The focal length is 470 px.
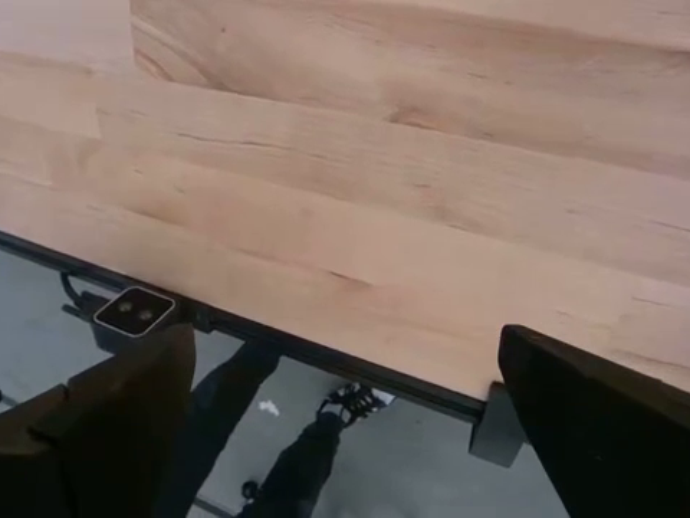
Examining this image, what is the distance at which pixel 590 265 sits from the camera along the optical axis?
0.764ft

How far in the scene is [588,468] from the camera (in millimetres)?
82

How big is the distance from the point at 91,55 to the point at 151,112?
51mm

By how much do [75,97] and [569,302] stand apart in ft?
1.055

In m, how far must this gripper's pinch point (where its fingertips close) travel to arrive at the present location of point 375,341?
0.189

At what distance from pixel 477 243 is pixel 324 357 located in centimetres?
13.0

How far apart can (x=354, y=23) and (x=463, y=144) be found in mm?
77

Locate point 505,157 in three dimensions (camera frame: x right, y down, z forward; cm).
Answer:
(7.4, -4.7, 22.4)

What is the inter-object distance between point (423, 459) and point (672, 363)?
0.894 metres

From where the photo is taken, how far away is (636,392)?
7.5 centimetres

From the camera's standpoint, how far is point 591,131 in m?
0.208

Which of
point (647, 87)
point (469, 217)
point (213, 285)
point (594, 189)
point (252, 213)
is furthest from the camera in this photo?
point (213, 285)

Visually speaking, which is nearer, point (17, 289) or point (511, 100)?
point (511, 100)

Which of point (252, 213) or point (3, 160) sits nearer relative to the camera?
point (252, 213)

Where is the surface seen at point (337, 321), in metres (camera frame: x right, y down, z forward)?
(-0.006, 0.040, 0.299)

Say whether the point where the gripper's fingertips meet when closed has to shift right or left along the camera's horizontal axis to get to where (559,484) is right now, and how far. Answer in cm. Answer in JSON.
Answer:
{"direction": "right", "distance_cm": 3.8}

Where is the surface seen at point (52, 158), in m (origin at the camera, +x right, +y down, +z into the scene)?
(-0.213, -0.073, 0.324)

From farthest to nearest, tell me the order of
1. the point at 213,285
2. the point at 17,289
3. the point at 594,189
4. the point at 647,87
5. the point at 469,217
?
the point at 17,289, the point at 213,285, the point at 469,217, the point at 594,189, the point at 647,87

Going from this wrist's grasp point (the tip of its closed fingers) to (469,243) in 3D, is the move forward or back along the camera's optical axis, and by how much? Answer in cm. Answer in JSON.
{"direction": "forward", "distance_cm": 13.8}

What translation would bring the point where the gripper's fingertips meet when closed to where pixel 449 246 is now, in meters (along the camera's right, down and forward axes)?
(0.053, -0.026, 0.142)

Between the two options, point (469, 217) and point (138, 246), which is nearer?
point (469, 217)

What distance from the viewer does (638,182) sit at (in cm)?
21.1

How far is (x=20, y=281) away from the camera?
1158 mm

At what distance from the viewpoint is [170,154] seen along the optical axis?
0.943ft

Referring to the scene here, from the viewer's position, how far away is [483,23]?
0.203 metres

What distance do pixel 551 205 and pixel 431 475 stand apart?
98.0 cm

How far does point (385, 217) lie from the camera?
0.257 m
